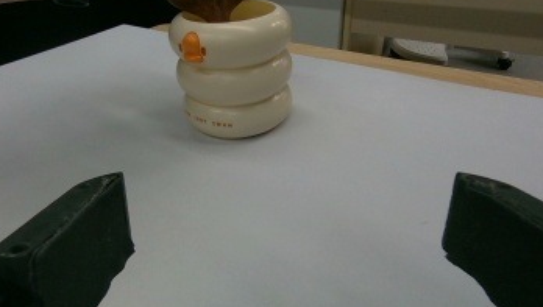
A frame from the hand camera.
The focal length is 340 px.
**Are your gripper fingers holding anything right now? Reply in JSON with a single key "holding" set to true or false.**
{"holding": false}

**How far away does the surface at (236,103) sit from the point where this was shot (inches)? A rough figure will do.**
11 inches

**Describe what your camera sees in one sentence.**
A cream-coloured, ringed container with a small orange beak-like detail stands on a white tabletop, with two dark gripper fingers at the left and right edges of the view.

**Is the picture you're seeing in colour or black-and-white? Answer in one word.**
Colour

